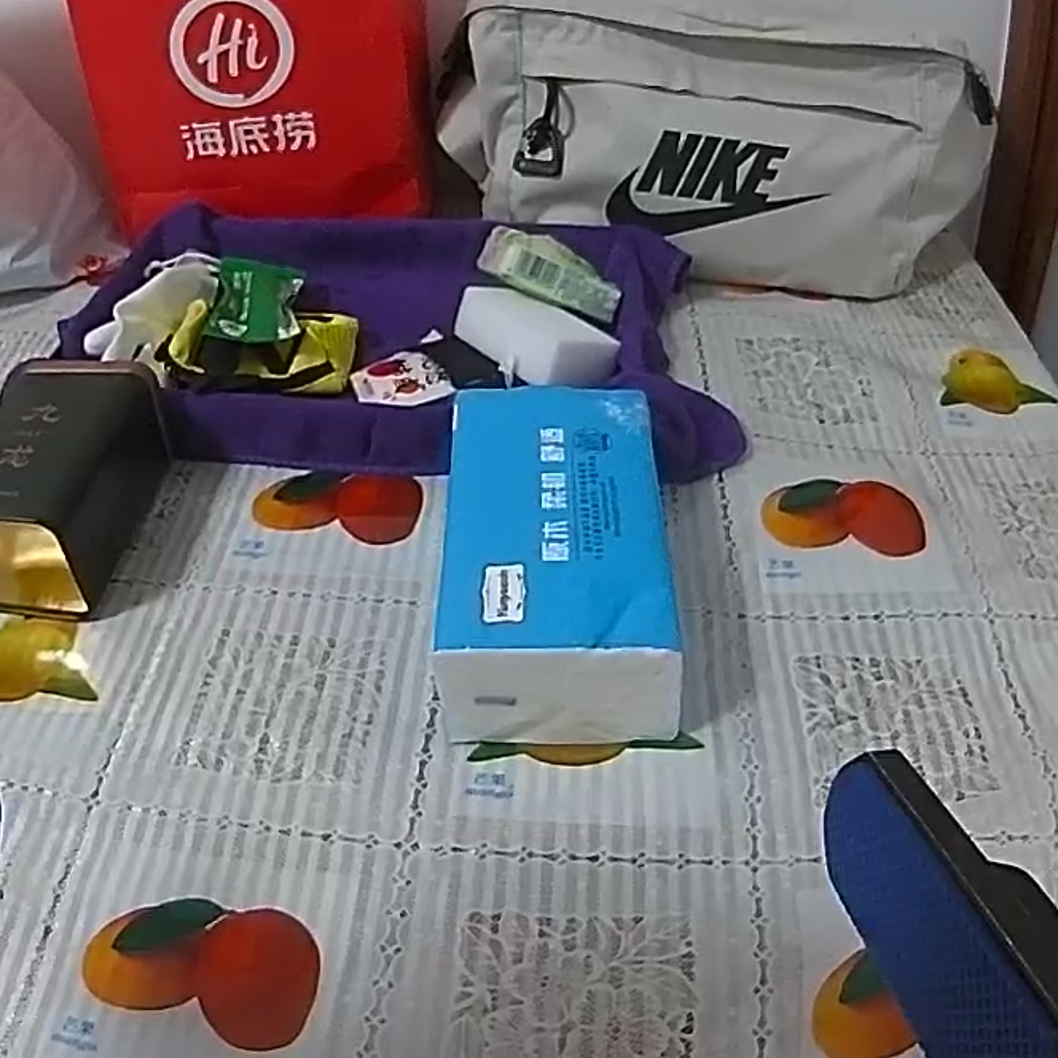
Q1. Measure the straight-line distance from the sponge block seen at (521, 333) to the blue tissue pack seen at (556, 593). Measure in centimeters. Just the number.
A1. 20.7

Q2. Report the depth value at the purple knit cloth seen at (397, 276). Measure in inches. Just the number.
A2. 25.1

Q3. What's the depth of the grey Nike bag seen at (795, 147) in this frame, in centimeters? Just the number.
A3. 55.7

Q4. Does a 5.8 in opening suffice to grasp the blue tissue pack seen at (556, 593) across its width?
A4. yep

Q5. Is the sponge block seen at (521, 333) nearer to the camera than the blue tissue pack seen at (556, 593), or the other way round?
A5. blue tissue pack

